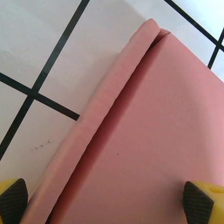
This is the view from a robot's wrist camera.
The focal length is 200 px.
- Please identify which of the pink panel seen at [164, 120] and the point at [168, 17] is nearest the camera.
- The pink panel seen at [164, 120].
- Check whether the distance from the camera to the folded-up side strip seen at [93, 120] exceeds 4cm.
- Yes.
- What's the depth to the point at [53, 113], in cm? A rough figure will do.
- 11cm.
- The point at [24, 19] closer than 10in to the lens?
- Yes.
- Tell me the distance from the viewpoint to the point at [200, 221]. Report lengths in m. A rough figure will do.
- 0.08m.
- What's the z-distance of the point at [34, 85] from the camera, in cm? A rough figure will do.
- 11cm.
